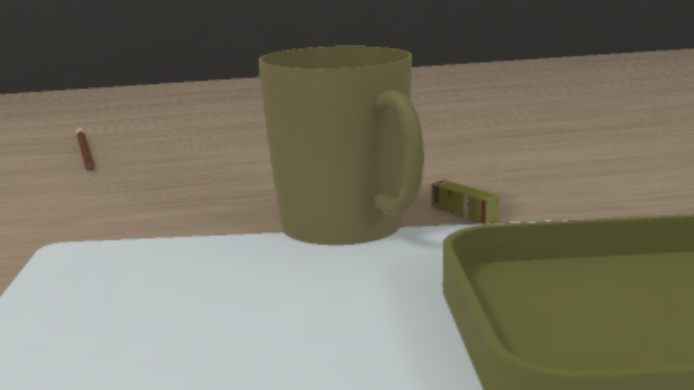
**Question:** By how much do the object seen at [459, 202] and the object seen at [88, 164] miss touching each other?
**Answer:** ~11.1 inches

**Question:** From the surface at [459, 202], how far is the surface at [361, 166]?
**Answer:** ~3.6 inches

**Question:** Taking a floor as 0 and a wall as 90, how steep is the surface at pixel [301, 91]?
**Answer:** ~88°

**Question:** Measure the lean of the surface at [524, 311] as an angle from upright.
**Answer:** ~90°

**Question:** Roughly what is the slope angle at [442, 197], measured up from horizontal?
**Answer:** ~89°

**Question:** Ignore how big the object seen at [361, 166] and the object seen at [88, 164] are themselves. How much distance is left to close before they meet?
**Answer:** ~8.1 inches

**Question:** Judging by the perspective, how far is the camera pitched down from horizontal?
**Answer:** ~17°

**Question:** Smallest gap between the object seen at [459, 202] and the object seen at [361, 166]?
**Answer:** ~1.1 inches

